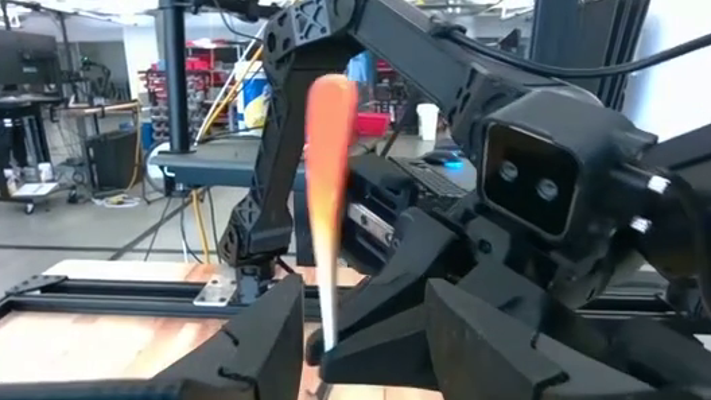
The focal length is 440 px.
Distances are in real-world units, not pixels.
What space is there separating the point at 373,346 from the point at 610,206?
4.29 inches

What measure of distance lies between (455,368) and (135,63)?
18.260ft

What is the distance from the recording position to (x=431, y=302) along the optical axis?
4.01 inches

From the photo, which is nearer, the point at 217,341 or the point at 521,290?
the point at 217,341

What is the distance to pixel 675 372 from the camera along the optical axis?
0.13 m

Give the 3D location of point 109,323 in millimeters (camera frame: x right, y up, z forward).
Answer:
(-358, -180, 605)

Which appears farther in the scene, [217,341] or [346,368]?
[346,368]

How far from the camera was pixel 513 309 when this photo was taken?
15.6cm

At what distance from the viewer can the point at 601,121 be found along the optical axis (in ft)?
0.56

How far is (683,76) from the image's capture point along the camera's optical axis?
2863 millimetres

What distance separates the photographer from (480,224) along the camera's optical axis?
0.642 feet

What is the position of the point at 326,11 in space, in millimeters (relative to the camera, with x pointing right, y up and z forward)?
(-24, 155, 364)

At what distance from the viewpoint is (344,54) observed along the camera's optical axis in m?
0.42

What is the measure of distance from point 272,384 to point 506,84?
21.9 centimetres

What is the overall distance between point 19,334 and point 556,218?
69.6cm

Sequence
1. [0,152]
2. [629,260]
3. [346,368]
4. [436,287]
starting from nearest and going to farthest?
[436,287] → [346,368] → [629,260] → [0,152]

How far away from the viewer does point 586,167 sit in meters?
0.16
